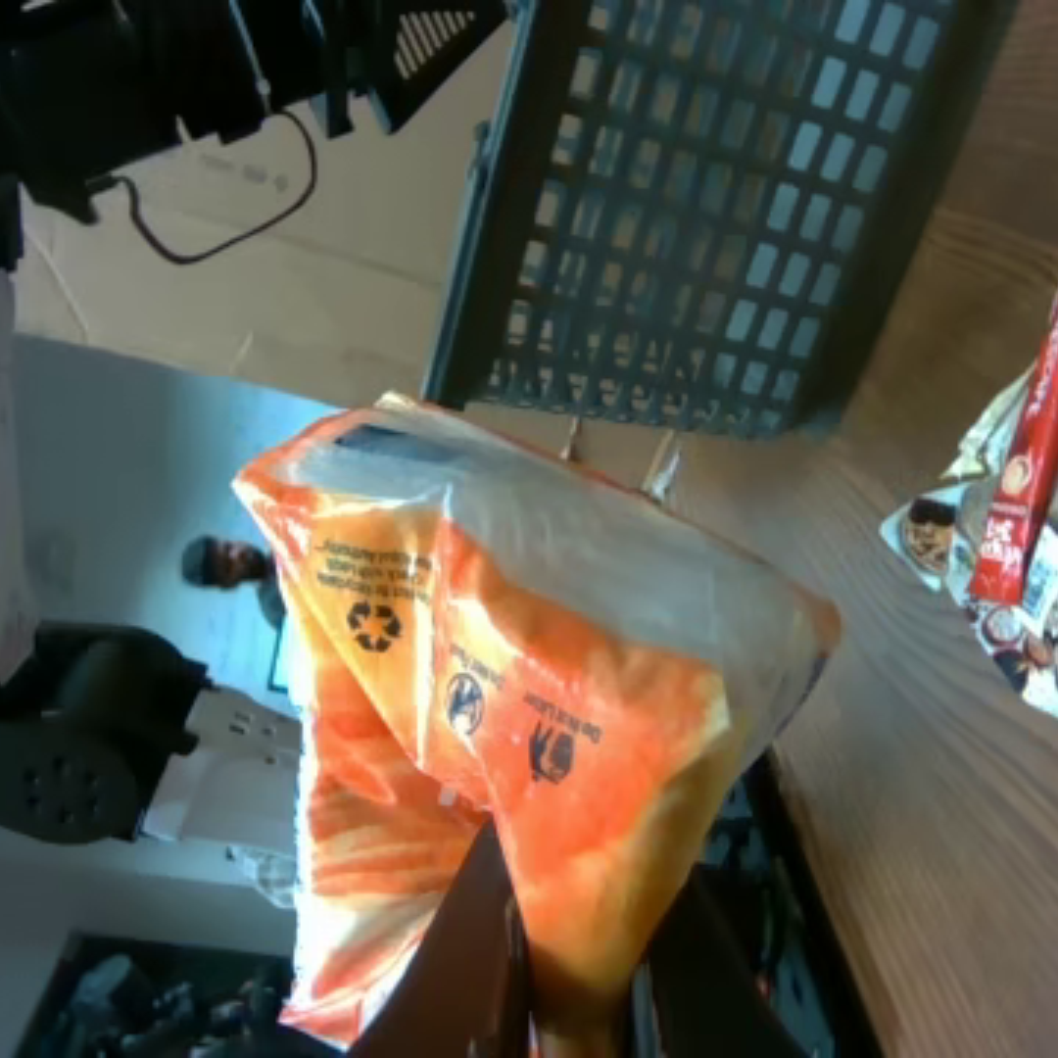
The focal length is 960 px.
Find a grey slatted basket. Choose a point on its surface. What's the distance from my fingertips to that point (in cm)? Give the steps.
Where the fingertips would meet: at (595, 874), depth ≈ 9.5 cm
Grey slatted basket: at (712, 160), depth ≈ 55.7 cm
Ahead = object depth - fingertip depth = 55.7 - 9.5 = 46.2 cm
Right of the fingertips ≈ 6.8 cm
Down from the fingertips ≈ -24.8 cm
Total distance = √(ahead² + right² + down²) = √(46.2² + 6.8² + (-24.8)²) = 52.9 cm
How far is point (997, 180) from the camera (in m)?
0.530
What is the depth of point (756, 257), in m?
0.588
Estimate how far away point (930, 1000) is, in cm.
42.3
